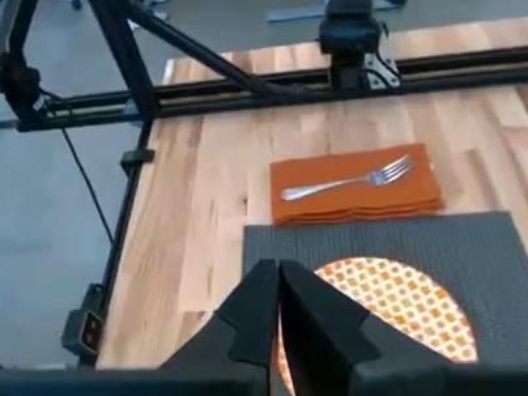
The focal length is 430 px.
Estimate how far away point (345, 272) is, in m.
0.531
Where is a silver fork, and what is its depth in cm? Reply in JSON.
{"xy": [387, 175], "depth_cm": 61.4}
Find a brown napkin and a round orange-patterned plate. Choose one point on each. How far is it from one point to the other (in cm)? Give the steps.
Brown napkin: at (358, 201), depth ≈ 59.8 cm
Round orange-patterned plate: at (392, 289), depth ≈ 51.2 cm
Difference in the image plane ≈ 10.9 cm
Depth difference = 59.8 - 51.2 = 8.6 cm
Total distance = √(difference in the image plane² + depth difference²) = √(10.9² + 8.6²) = 13.9 cm
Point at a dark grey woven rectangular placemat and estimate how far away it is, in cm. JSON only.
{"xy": [463, 248], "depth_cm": 54.3}
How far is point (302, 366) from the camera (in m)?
0.082
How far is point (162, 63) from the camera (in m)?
2.203
